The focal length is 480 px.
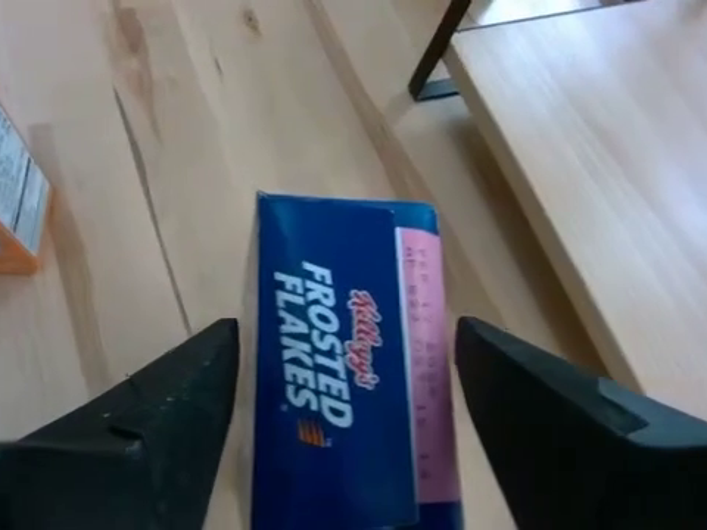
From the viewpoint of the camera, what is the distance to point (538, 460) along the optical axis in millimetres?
79

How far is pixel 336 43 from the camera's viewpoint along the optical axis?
0.281 m

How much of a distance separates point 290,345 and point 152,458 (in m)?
0.033

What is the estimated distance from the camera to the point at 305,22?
28.0 cm

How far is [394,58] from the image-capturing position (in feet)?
0.947

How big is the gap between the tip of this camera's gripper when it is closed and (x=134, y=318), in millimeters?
131

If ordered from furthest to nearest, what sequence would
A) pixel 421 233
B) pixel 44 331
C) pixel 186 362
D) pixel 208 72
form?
pixel 208 72
pixel 44 331
pixel 421 233
pixel 186 362

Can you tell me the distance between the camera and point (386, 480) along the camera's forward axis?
84 millimetres

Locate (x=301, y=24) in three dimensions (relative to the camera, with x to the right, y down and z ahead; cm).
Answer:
(-3.1, -14.1, 27.9)

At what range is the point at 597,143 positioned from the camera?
243mm

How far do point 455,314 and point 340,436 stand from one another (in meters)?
0.166

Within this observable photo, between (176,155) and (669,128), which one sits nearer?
(176,155)

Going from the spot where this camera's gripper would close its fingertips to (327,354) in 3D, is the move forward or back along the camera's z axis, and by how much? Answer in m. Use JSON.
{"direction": "back", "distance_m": 0.022}

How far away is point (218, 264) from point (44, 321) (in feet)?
0.250

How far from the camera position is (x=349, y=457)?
8.3 centimetres

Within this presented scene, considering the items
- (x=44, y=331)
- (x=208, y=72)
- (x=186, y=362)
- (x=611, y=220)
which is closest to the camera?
(x=186, y=362)

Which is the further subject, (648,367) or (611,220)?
(611,220)

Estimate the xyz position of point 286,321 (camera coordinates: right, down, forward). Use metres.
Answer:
(-0.013, 0.011, 0.089)

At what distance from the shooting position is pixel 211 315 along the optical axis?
0.688 feet

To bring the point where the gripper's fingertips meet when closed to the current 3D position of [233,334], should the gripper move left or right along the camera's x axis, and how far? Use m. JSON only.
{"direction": "left", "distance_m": 0.025}

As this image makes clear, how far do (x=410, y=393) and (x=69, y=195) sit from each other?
0.194 meters

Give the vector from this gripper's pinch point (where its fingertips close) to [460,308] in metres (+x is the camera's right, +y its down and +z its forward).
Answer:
(0.051, 0.003, 0.133)

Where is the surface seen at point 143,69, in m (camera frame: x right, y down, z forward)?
(-0.110, -0.102, 0.242)

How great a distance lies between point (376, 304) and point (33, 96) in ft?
0.737

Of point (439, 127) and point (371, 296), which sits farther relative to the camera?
point (439, 127)

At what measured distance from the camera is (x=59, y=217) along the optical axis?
0.206 meters

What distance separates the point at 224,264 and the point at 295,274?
0.135 meters
